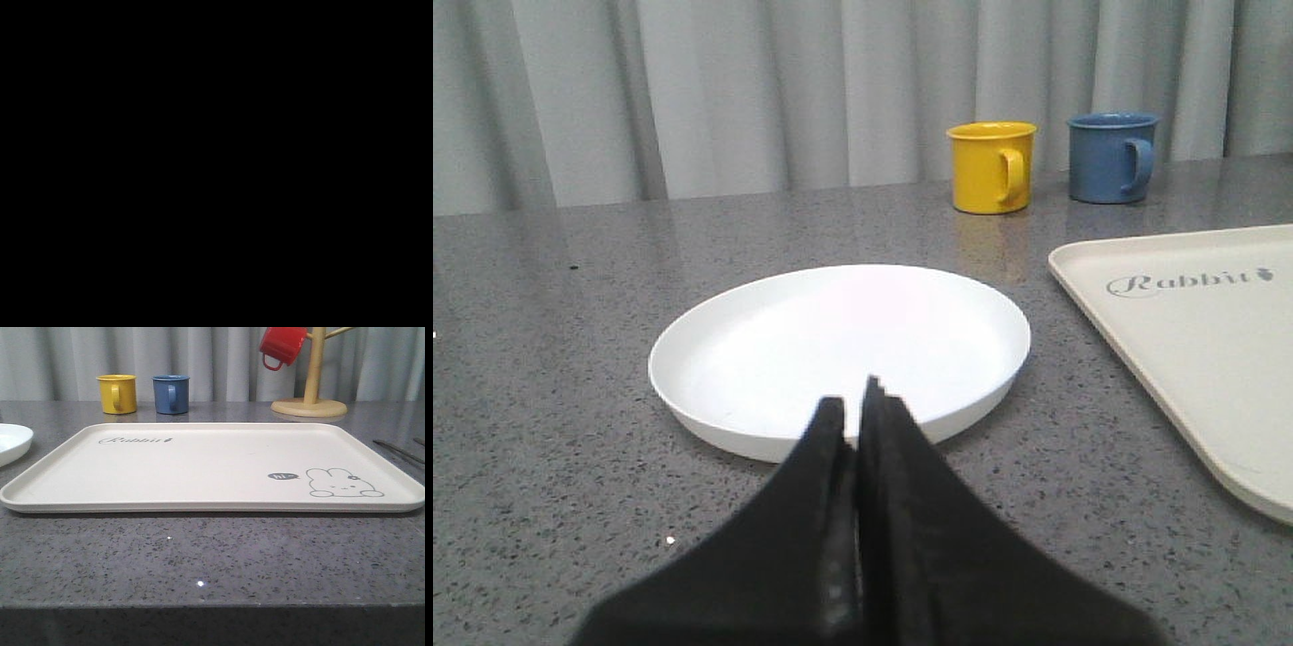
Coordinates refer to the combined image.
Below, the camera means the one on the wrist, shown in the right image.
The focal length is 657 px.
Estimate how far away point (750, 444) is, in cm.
25.5
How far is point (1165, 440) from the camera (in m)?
0.260
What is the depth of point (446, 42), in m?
0.667
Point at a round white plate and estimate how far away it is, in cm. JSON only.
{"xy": [838, 350], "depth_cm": 35.4}
